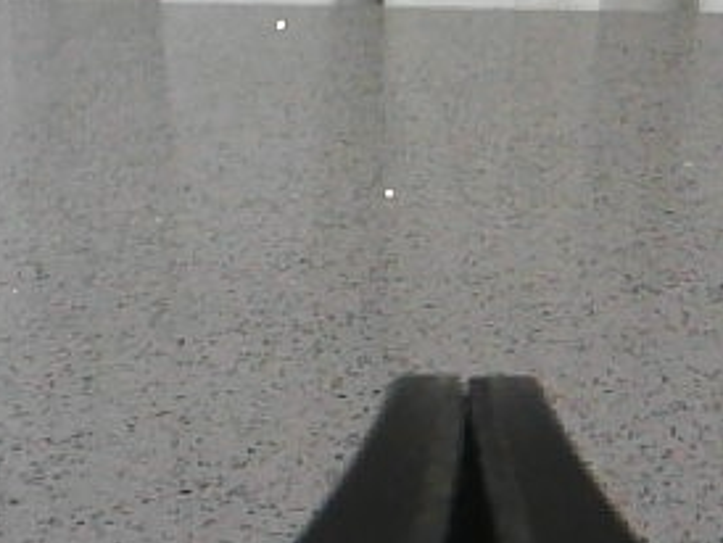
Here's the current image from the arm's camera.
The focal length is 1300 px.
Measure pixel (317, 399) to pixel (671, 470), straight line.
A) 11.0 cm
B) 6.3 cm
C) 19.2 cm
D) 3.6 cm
A)

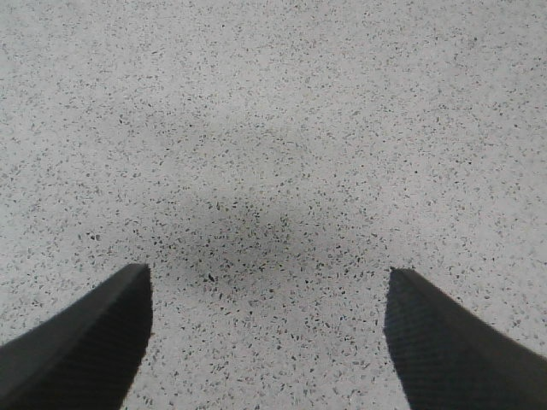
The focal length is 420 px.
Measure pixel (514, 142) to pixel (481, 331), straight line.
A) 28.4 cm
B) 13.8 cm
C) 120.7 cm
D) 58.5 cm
A)

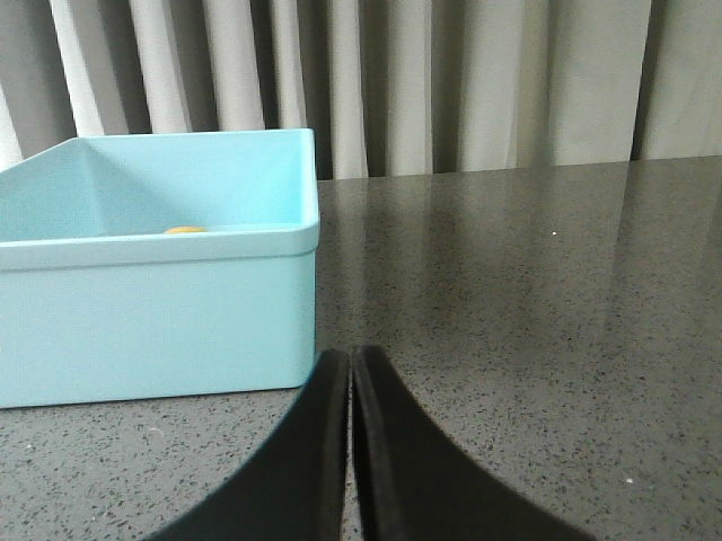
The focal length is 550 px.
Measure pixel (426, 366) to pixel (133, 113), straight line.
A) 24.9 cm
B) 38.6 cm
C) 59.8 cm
C)

